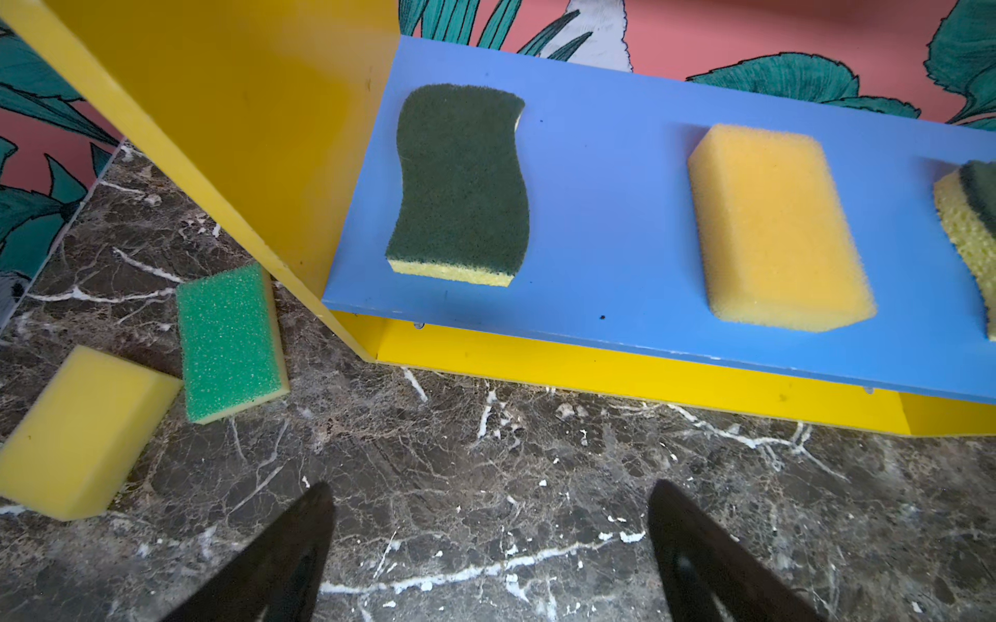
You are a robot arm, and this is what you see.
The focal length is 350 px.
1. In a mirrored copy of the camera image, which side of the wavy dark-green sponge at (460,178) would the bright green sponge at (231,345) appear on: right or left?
right
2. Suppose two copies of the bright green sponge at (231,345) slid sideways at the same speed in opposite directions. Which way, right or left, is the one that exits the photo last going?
right
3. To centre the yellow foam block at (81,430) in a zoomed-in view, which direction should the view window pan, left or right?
left
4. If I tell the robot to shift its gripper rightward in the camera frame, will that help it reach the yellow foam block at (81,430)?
no
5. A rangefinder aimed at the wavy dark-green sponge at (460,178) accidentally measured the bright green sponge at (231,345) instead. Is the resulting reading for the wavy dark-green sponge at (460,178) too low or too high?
too high
